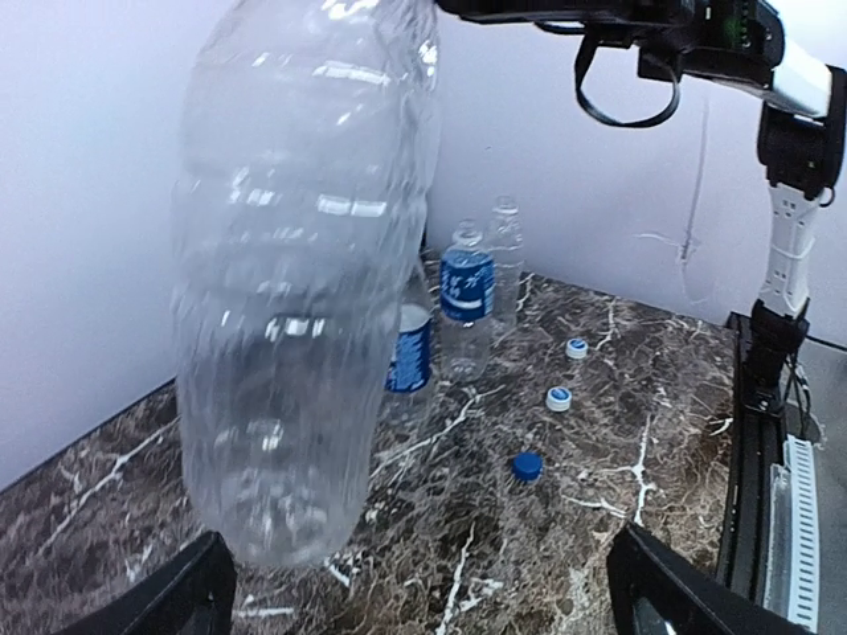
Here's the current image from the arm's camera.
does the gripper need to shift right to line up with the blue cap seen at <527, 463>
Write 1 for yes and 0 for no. 1
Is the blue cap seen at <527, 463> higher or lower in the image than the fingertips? higher
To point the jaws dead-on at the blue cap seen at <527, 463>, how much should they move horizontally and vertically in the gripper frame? right by 11.6 cm and down by 23.4 cm
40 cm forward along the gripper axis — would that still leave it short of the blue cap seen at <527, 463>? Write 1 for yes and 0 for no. 0
